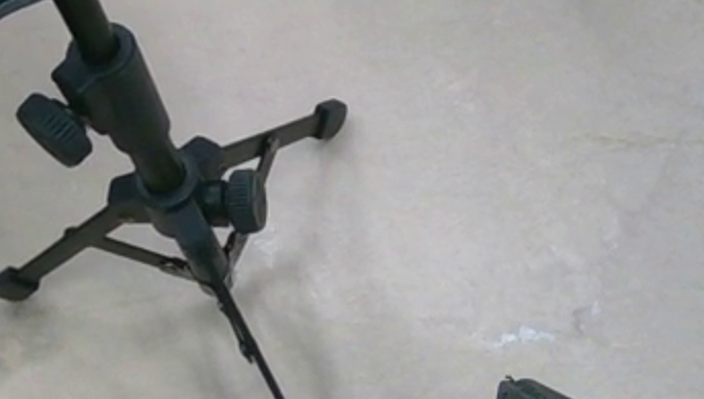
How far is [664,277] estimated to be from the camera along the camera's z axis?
0.36 meters

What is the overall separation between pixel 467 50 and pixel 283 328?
0.510 feet

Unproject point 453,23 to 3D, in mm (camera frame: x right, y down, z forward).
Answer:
(46, -83, 425)

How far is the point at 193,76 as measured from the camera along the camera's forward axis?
0.42 metres

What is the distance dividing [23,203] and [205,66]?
109 mm

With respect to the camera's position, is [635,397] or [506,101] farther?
[506,101]

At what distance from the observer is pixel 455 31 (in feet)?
1.39

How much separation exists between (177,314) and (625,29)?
236mm

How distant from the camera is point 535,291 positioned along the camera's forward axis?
0.36m

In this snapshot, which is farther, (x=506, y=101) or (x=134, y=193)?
(x=506, y=101)

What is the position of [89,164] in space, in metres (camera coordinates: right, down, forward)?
(-0.124, -0.016, 0.407)

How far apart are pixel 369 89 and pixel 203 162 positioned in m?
0.14

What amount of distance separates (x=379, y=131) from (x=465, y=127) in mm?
37

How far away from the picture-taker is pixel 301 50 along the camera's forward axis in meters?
0.43

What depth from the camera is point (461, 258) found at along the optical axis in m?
0.37

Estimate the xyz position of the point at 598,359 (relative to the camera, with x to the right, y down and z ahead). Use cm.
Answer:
(9.1, 5.9, 34.4)

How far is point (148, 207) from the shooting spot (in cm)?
28.3

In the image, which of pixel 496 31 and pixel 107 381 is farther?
pixel 496 31

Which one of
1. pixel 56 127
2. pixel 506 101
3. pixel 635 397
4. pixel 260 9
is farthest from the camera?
pixel 260 9

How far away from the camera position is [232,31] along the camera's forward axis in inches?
17.17

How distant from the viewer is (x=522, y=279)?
361 millimetres

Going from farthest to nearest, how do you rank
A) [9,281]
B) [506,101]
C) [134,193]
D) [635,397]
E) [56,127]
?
[506,101] > [9,281] > [635,397] > [134,193] > [56,127]

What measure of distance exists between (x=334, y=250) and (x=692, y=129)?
15.7 centimetres
